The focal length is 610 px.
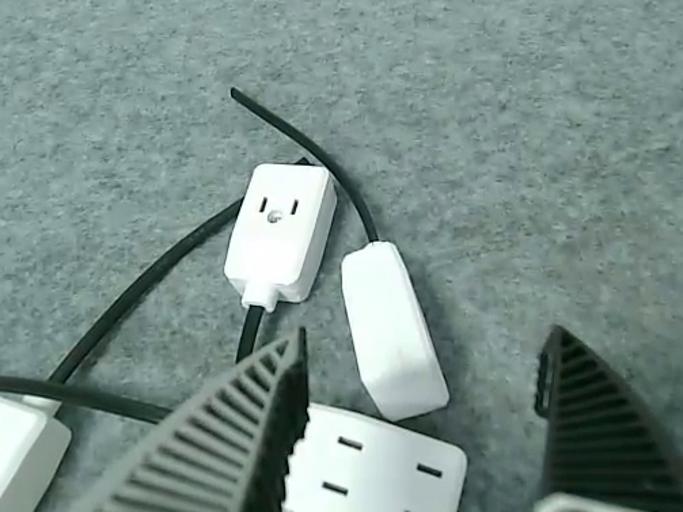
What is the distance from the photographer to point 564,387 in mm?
104

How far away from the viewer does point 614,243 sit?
0.21 metres

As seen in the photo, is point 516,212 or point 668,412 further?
point 516,212

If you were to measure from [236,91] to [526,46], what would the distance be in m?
0.14

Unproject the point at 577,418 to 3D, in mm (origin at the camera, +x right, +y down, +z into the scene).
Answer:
(37, 25, 95)

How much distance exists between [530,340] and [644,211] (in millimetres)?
68

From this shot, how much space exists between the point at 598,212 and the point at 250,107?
0.15 m

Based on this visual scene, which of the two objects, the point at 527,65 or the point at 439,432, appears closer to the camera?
the point at 439,432

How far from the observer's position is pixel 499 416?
18.5 cm

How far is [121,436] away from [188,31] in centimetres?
21.3

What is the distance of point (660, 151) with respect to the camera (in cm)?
23.2

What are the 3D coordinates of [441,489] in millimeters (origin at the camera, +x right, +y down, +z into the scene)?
(25, 59, 155)

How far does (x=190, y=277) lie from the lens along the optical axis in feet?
0.76

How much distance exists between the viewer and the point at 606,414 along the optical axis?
0.10 metres

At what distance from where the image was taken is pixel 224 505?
3.17 inches

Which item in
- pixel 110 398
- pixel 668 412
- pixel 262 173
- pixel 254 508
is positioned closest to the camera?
pixel 254 508

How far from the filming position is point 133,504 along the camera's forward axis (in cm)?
8.2

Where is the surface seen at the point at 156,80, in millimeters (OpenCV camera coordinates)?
(-90, -86, 302)

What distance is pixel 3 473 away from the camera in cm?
17.8

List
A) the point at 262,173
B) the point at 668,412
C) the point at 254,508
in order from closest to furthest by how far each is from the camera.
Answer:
the point at 254,508
the point at 668,412
the point at 262,173

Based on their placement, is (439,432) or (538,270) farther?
(538,270)

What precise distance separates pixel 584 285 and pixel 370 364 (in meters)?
0.08

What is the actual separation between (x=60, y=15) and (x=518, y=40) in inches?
9.89
